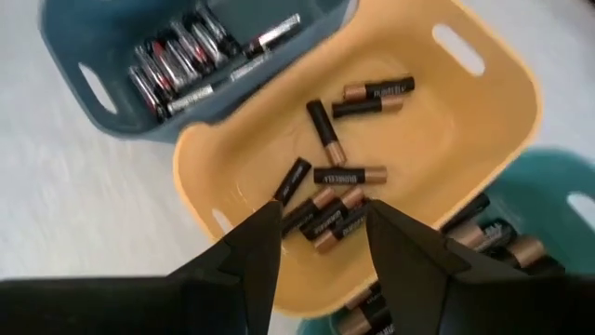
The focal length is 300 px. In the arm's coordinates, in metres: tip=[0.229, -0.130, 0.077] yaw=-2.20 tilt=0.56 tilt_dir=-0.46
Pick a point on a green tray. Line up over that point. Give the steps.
Green tray: at (558, 214)
Spot straight below the gripper: (327, 220)
Gap right in the picture ≈ 0.116 m
Gap up in the picture ≈ 0.003 m
Picture right, in the arm's axes = (cos(yaw), sin(yaw)) = (cos(-2.20), sin(-2.20)) = (-0.589, -0.808)
Picture up, in the arm's axes = (-sin(yaw), cos(yaw)) = (0.808, -0.589)
Move = gap right * picture right + gap up * picture up = 0.116 * (-0.589, -0.808) + 0.003 * (0.808, -0.589) = (-0.066, -0.095) m
New position = tip + move = (0.229, -0.130) + (-0.066, -0.095) = (0.163, -0.225) m
Distance to move = sqrt((-0.066)^2 + (-0.095)^2) = 0.116 m
Lined up already (within 0.02 m)? 0.116 >= 0.02, so no
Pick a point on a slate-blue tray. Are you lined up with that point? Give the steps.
Slate-blue tray: at (112, 46)
Spot straight below the gripper: (327, 220)
Gap right in the picture ≈ -0.137 m
Gap up in the picture ≈ 0.110 m
Picture right, in the arm's axes = (cos(yaw), sin(yaw)) = (cos(-2.20), sin(-2.20)) = (-0.589, -0.808)
Picture up, in the arm's axes = (-sin(yaw), cos(yaw)) = (0.808, -0.589)
Move = gap right * picture right + gap up * picture up = -0.137 * (-0.589, -0.808) + 0.110 * (0.808, -0.589) = (0.170, 0.046) m
New position = tip + move = (0.229, -0.130) + (0.170, 0.046) = (0.399, -0.084) m
Distance to move = sqrt(0.170^2 + 0.046^2) = 0.176 m
Lined up (within 0.02 m)? 0.176 >= 0.02, so no
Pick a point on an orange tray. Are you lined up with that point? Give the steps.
Orange tray: at (483, 158)
Spot straight below the gripper: (327, 220)
Gap right in the picture ≈ 0.075 m
Gap up in the picture ≈ 0.028 m
Picture right, in the arm's axes = (cos(yaw), sin(yaw)) = (cos(-2.20), sin(-2.20)) = (-0.589, -0.808)
Picture up, in the arm's axes = (-sin(yaw), cos(yaw)) = (0.808, -0.589)
Move = gap right * picture right + gap up * picture up = 0.075 * (-0.589, -0.808) + 0.028 * (0.808, -0.589) = (-0.022, -0.077) m
New position = tip + move = (0.229, -0.130) + (-0.022, -0.077) = (0.207, -0.207) m
Distance to move = sqrt((-0.022)^2 + (-0.077)^2) = 0.080 m
Lined up (within 0.02 m)? 0.080 >= 0.02, so no
